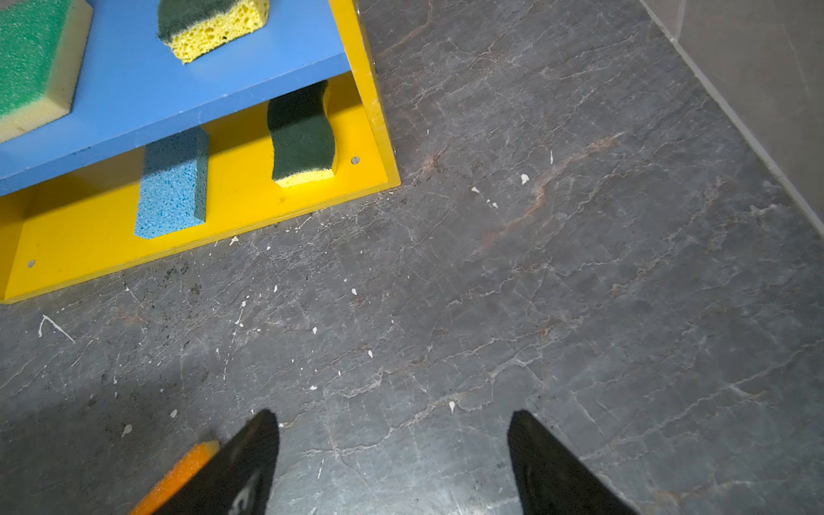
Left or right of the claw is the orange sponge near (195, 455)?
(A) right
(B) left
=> B
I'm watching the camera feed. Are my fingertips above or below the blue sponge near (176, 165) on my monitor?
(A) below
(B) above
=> A
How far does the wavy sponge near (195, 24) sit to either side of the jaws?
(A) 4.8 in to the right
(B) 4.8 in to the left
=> B
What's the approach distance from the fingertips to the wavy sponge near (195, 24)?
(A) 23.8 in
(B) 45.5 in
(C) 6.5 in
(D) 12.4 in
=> C
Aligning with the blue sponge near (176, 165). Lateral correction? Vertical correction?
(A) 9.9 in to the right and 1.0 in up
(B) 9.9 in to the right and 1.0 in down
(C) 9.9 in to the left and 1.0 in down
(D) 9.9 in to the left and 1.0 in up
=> D
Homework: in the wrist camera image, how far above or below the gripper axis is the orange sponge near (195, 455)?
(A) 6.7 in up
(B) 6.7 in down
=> B
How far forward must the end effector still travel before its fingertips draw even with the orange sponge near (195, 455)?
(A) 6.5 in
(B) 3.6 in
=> B
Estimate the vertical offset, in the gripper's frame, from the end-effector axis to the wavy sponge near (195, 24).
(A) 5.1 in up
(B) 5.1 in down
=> A
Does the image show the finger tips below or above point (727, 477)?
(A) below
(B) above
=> B
